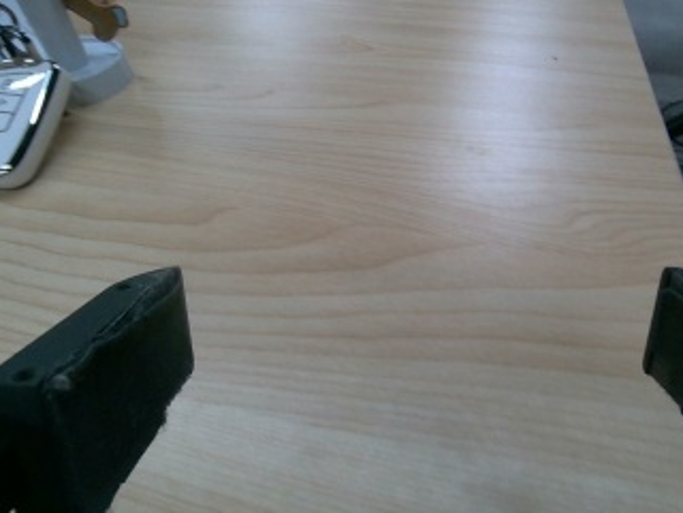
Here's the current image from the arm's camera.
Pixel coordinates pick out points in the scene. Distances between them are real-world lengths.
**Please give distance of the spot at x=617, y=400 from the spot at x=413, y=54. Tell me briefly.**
Somewhere around 9.3 inches.

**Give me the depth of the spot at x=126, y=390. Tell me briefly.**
Around 2.8 inches.

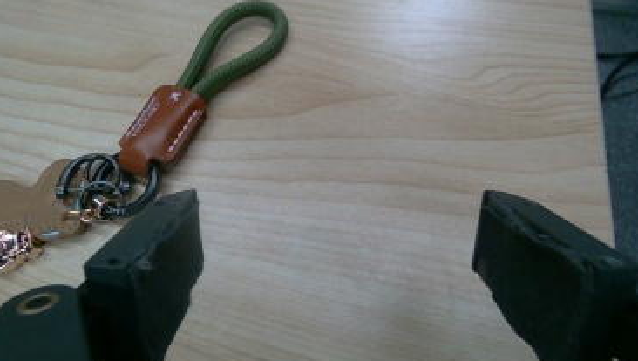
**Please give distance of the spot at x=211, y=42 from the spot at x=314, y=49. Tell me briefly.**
Somewhere around 1.9 inches.

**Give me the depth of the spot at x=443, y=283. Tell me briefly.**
Around 5.2 inches.

